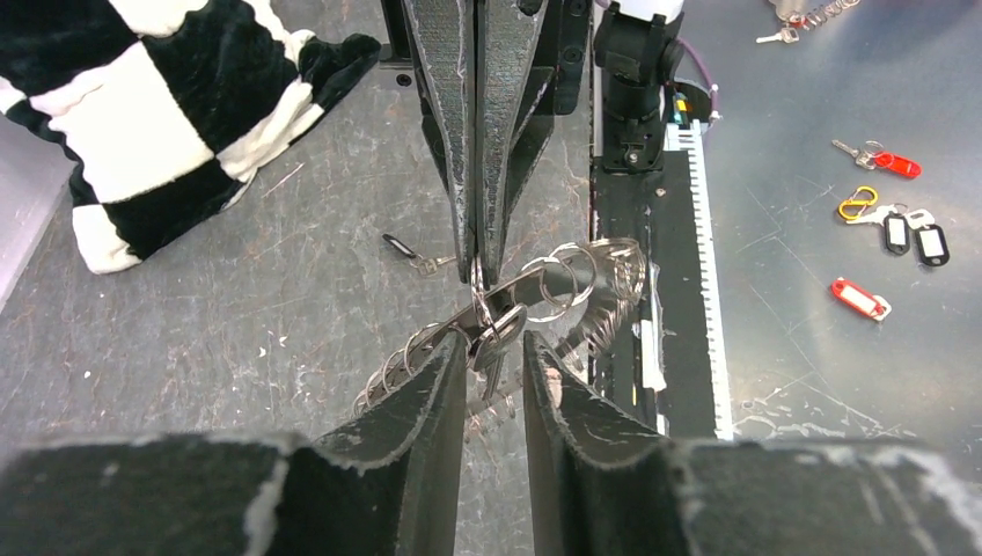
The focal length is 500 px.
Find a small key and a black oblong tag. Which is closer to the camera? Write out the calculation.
Small key: at (785, 35), depth ≈ 65.6 cm
Black oblong tag: at (932, 246), depth ≈ 50.4 cm
Comparison: 50.4 < 65.6
Closer to the camera: black oblong tag
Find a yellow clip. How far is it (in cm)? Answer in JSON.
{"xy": [860, 203], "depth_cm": 53.9}
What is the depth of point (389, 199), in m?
0.61
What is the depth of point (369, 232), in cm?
59.4
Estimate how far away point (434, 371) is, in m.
0.11
